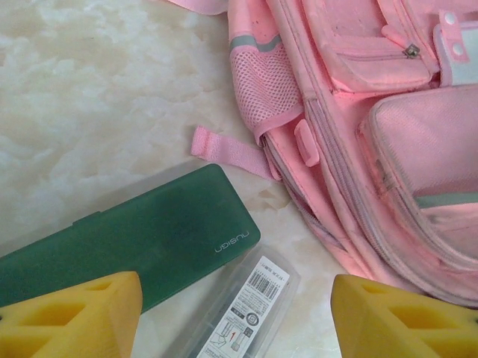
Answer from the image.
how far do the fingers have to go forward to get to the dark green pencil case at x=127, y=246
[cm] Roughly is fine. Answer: Approx. 8 centimeters.
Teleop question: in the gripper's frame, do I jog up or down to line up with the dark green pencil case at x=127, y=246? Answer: Shift down.
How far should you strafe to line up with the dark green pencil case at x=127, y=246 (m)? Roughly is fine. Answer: About 0.07 meters to the left.
